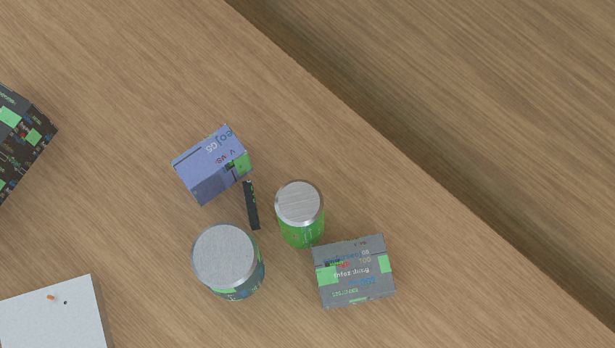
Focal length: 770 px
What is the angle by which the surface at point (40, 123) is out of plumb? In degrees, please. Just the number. 0
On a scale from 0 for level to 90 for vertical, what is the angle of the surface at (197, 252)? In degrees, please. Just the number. 1
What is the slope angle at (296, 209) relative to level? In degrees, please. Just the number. 0
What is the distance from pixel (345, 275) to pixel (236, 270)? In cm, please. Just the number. 13
